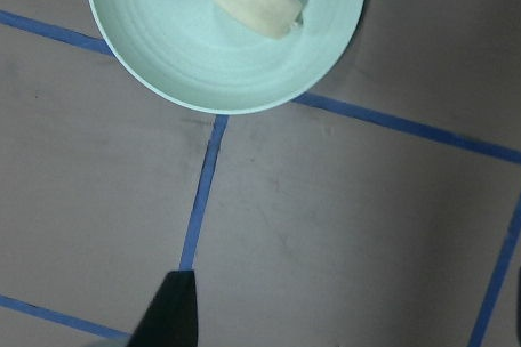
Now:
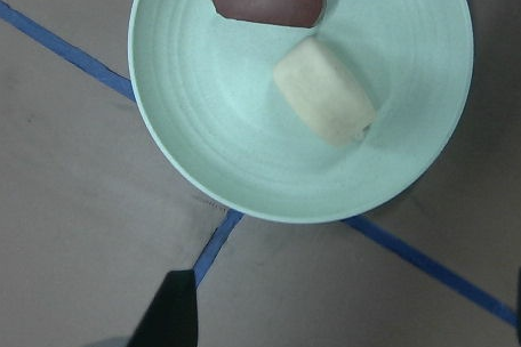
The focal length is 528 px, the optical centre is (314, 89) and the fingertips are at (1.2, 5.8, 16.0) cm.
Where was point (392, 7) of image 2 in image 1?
out of view
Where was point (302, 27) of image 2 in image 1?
out of view
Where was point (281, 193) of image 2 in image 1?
[248, 93]
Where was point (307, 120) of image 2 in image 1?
[253, 29]
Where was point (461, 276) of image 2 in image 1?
[415, 121]
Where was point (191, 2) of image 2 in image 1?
out of view
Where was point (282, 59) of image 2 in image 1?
out of view
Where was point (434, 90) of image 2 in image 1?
out of view
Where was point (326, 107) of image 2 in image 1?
[260, 10]
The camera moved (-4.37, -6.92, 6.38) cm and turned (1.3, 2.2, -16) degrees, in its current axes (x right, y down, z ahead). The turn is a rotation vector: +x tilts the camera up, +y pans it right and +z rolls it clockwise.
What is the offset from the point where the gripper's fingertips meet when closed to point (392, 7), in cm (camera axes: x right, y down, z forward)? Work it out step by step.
Match in image 1: out of view, so can't triangulate
Estimated depth ≈ 31.8 cm
Right of the camera = (x - centre x) × depth / focal length = (392 - 314) × 31.8 / 528 = 4.7 cm
Down from the camera = (y - centre y) × depth / focal length = (7 - 89) × 31.8 / 528 = -4.9 cm
From the fingertips = (right, down, depth) - fingertips = (4.7, -4.9, 31.8) - (1.2, 5.8, 16.0) = (3.5, -10.7, 15.8) cm
Would the fingertips close on that exact spot? no
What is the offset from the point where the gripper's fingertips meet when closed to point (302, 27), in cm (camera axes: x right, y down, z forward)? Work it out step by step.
Match in image 1: out of view, so can't triangulate
Estimated depth ≈ 29.4 cm
Right of the camera = (x - centre x) × depth / focal length = (302 - 314) × 29.4 / 528 = -0.7 cm
Down from the camera = (y - centre y) × depth / focal length = (27 - 89) × 29.4 / 528 = -3.5 cm
From the fingertips = (right, down, depth) - fingertips = (-0.7, -3.5, 29.4) - (1.2, 5.8, 16.0) = (-1.9, -9.3, 13.4) cm
Would the fingertips close on that exact spot? no
